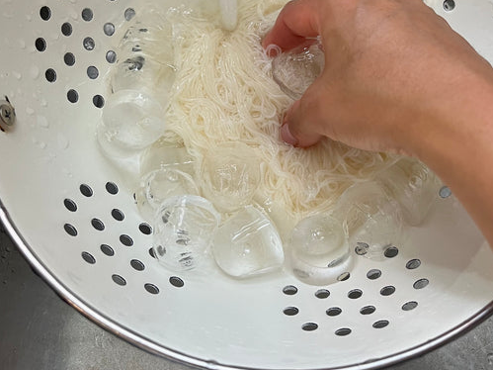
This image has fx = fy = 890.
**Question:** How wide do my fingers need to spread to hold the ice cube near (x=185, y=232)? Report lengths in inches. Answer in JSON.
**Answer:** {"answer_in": 1.4}

